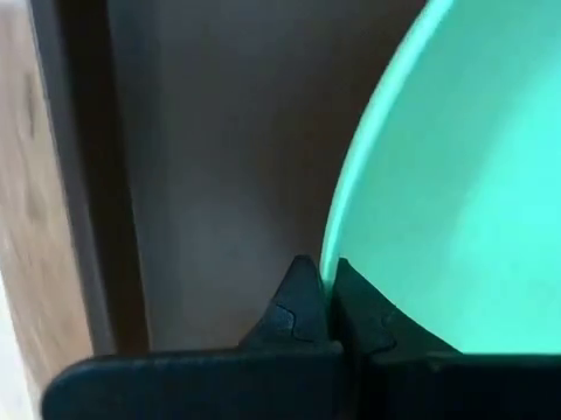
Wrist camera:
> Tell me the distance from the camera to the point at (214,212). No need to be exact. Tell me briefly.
Looks like 0.19 m.
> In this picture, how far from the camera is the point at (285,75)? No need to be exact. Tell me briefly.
Somewhere near 0.18 m.
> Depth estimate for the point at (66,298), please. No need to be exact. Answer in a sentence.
The depth is 0.19 m.
